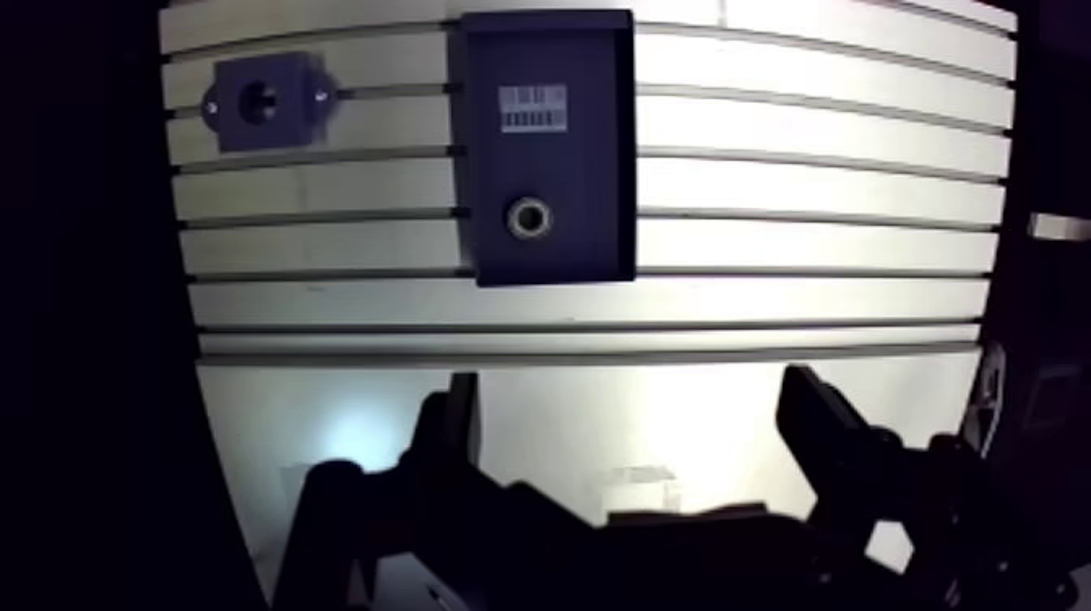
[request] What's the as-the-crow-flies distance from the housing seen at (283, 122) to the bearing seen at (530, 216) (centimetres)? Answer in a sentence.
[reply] The segment joining the housing seen at (283, 122) and the bearing seen at (530, 216) has a length of 20.9 cm.
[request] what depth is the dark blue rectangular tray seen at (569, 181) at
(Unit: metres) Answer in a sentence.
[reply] Measured from the camera, the dark blue rectangular tray seen at (569, 181) is 0.480 m away.
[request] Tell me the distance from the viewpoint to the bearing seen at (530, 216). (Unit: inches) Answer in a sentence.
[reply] The depth of the bearing seen at (530, 216) is 19.2 in.
